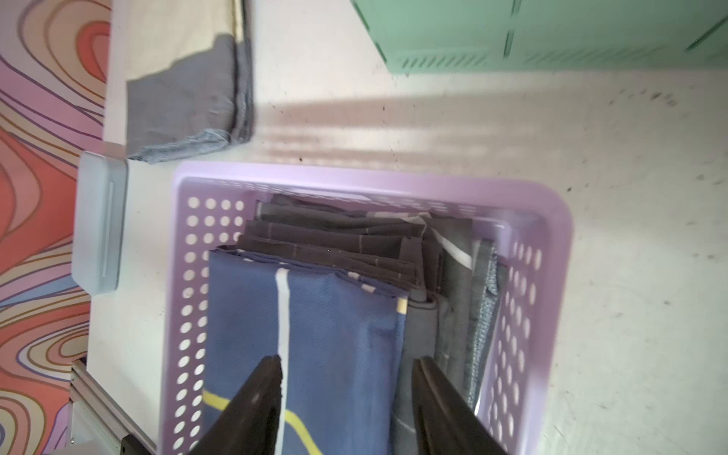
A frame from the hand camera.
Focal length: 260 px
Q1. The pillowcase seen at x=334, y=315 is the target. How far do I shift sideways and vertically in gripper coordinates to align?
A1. left 0.5 in and down 0.9 in

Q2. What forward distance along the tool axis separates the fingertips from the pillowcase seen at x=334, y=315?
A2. about 2.0 in

